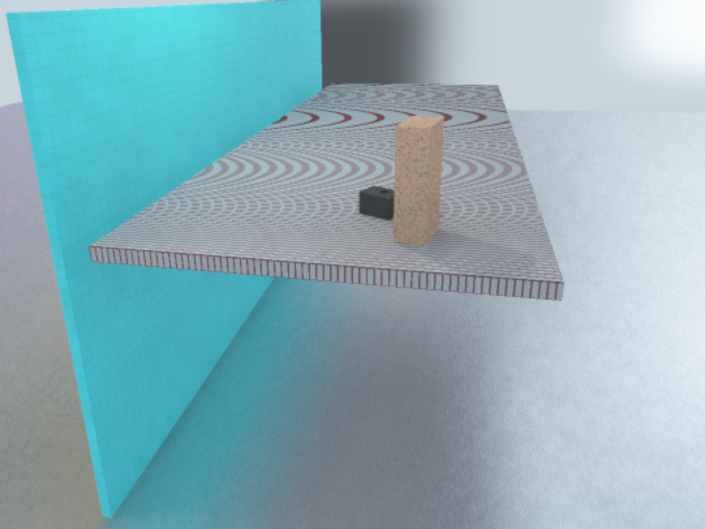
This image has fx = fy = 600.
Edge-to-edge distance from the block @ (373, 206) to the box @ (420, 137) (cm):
3.7
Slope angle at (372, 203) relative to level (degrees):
90
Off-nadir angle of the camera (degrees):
65
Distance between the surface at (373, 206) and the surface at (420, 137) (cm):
21.8
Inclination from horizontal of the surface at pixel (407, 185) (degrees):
90
